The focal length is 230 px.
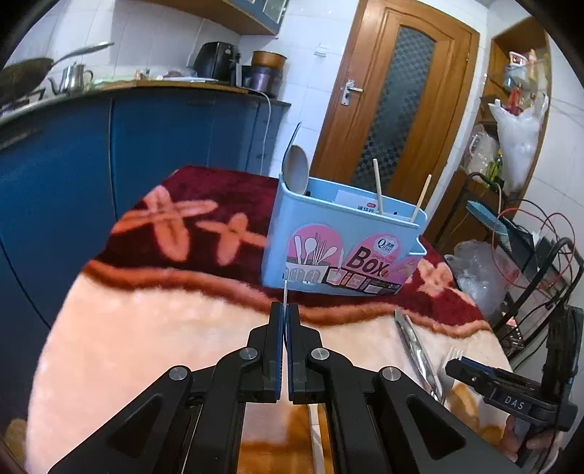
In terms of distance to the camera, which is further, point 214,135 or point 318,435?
point 214,135

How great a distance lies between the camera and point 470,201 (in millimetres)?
511

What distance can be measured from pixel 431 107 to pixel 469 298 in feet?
4.41

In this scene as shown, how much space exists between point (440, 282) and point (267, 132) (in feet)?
4.28

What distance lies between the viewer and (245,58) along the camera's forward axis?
50.50 inches

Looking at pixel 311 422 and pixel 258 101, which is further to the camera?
pixel 258 101

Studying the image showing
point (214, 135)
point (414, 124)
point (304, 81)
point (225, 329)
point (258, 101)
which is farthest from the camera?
point (304, 81)

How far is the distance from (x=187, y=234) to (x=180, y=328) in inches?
5.38

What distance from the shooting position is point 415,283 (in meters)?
0.33

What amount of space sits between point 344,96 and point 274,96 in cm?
44.2

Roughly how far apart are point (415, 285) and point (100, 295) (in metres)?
0.43

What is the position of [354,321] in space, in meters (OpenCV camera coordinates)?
(0.064, 0.086, 0.215)

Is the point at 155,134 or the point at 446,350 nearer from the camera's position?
the point at 446,350

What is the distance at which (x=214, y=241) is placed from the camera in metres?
0.27

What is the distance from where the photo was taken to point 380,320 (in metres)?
0.22

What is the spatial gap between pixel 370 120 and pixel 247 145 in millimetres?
776

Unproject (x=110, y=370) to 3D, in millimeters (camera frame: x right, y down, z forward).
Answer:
(-137, 99, 106)

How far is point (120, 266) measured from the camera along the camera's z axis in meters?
0.19

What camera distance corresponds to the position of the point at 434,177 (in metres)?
1.27

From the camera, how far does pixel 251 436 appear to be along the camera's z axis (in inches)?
4.17

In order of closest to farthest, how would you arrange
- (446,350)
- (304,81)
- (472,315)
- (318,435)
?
1. (318,435)
2. (446,350)
3. (472,315)
4. (304,81)

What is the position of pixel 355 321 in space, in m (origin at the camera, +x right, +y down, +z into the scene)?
(0.066, 0.087, 0.215)

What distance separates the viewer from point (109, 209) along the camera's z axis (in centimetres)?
50.4
